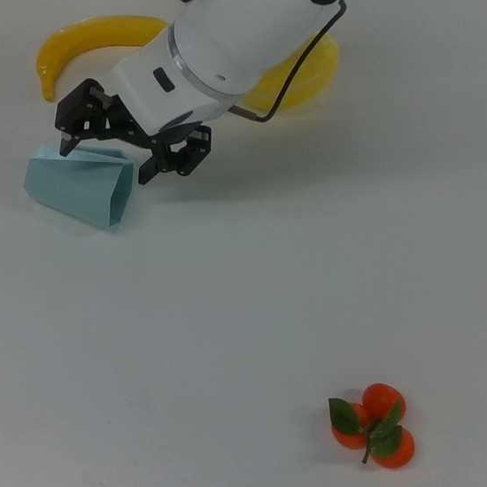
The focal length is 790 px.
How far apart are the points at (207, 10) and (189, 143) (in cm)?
20.0
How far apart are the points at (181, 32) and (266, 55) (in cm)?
7.6
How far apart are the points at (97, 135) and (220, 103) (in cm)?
14.8
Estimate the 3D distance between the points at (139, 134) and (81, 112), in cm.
6.1
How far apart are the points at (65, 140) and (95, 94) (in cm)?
8.0
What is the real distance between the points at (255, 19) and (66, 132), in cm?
27.6
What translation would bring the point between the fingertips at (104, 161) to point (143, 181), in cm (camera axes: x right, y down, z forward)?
4.1, 2.1, 1.0
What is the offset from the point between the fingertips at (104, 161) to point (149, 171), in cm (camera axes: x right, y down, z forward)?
4.8, 1.0, -0.1
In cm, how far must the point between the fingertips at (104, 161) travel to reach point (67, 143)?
5.3
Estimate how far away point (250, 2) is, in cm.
57.4
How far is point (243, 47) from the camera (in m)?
0.601
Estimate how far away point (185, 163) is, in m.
0.804
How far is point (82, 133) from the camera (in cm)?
76.7
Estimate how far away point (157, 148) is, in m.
0.775
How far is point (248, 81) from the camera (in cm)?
65.0
